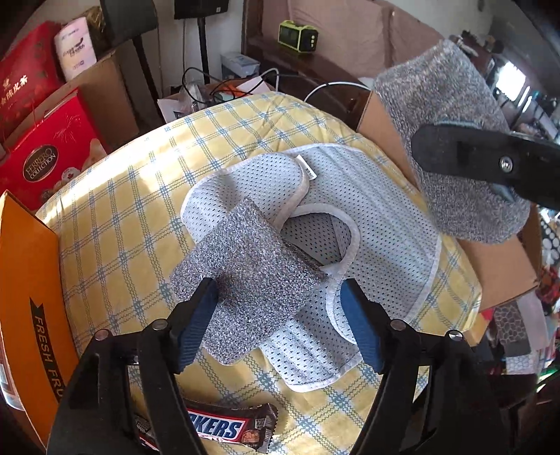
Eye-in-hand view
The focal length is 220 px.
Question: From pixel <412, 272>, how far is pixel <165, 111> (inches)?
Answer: 23.5in

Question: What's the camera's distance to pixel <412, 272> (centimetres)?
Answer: 15.5cm

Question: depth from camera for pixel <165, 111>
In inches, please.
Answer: 17.4in

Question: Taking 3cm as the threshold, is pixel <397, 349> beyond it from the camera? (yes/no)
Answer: yes

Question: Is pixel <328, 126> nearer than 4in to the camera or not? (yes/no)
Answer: no

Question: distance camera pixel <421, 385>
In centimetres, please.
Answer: 11.0cm

